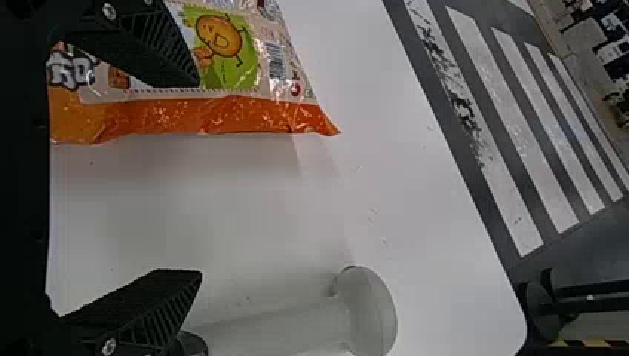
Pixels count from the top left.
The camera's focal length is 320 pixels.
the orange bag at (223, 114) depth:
24.8cm
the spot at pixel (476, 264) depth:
43.0cm
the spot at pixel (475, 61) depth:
290.2cm
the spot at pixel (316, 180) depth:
33.2cm
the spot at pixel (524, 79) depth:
354.3cm
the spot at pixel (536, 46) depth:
445.5cm
